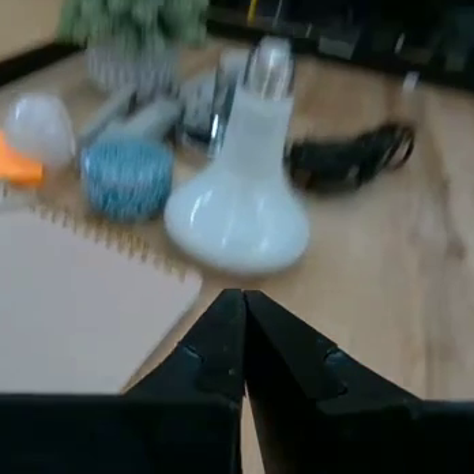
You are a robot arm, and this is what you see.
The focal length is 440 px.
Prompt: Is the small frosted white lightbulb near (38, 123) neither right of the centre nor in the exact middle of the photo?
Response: yes

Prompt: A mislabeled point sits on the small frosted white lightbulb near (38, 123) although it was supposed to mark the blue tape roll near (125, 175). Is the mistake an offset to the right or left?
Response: left

